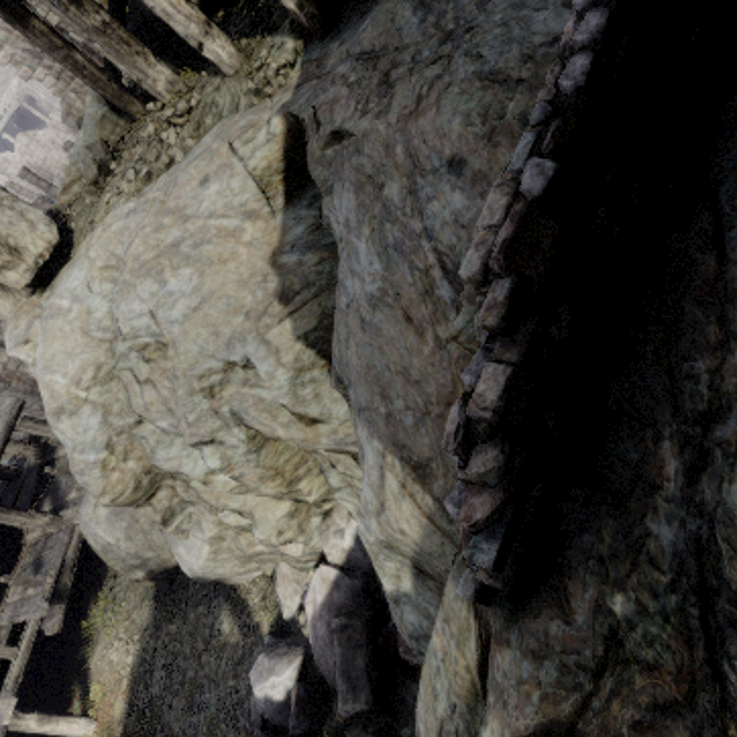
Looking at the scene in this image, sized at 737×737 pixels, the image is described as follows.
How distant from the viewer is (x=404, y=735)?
26.5ft

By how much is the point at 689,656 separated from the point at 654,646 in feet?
0.39

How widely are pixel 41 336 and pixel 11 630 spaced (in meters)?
8.85

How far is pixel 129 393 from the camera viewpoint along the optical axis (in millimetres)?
10580

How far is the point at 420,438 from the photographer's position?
491cm

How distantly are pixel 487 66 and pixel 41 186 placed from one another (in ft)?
113

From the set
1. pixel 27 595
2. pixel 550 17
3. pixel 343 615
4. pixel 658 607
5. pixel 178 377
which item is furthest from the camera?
pixel 27 595

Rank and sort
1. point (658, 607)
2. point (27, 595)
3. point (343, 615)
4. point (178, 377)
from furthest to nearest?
point (27, 595)
point (178, 377)
point (343, 615)
point (658, 607)

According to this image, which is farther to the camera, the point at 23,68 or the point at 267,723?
the point at 23,68

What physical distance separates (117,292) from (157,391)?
5.88 feet

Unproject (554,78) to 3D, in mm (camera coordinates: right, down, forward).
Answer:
(770, -1196, 2541)

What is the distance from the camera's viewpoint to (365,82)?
241 inches

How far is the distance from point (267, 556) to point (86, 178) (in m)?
7.93

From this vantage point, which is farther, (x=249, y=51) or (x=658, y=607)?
(x=249, y=51)

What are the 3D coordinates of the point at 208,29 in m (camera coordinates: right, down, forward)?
(-2.16, -4.69, 9.01)

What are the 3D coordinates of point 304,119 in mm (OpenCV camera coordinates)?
(-676, -2767, 7148)

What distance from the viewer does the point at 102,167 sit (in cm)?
1266

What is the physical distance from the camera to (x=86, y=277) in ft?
37.1

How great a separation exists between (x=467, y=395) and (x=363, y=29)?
18.5 ft

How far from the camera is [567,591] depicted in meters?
2.47

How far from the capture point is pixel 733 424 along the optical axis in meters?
2.25

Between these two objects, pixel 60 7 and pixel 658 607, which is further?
pixel 60 7

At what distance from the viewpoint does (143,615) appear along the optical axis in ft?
54.4
